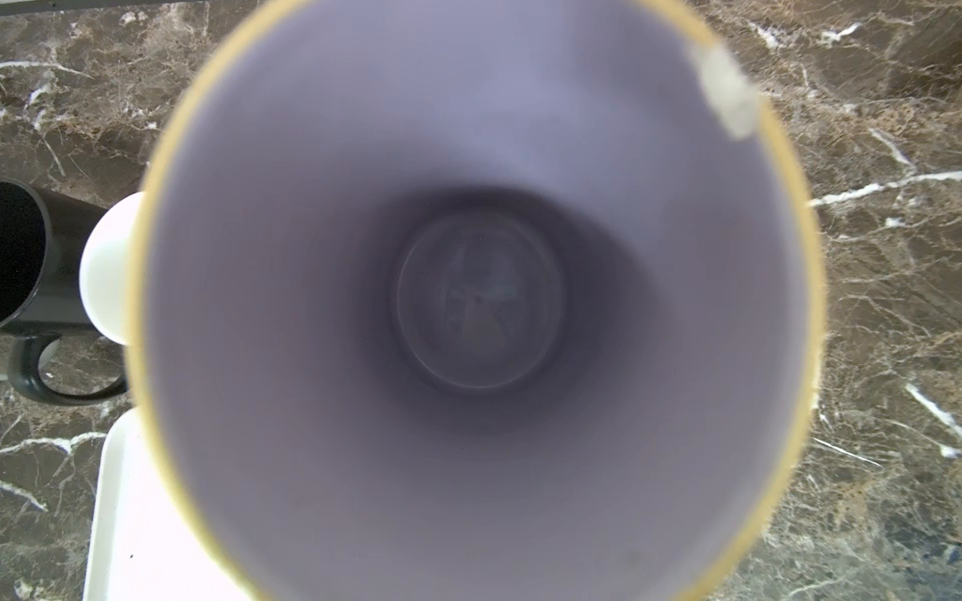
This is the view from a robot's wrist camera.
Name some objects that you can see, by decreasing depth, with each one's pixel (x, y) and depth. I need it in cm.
- white tray: [142, 548], 24.9 cm
- white cup: [102, 272], 19.0 cm

